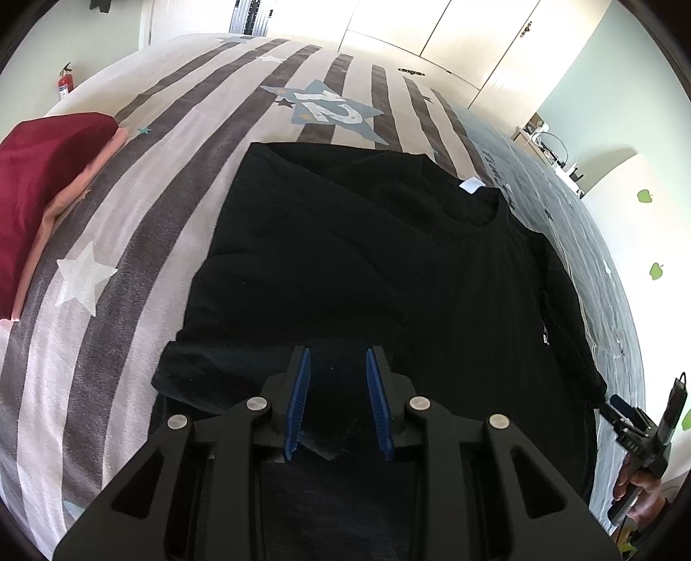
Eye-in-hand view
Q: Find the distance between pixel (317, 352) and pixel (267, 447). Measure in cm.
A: 9.6 cm
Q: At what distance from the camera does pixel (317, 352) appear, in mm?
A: 159 mm
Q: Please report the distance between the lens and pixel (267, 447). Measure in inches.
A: 2.5 in
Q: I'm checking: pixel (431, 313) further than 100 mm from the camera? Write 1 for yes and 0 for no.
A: 1
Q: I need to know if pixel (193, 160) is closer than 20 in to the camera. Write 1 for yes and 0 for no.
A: 1
